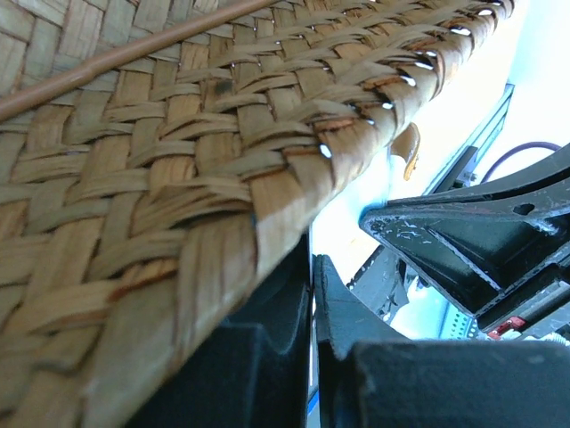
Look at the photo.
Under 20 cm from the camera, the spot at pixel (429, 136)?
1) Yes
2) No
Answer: 2
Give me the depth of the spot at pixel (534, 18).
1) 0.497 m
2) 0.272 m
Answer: 1
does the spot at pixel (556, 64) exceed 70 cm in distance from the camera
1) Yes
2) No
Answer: 2
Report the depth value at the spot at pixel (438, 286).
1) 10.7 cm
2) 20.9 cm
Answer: 2
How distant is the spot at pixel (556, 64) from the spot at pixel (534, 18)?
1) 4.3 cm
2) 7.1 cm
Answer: 2
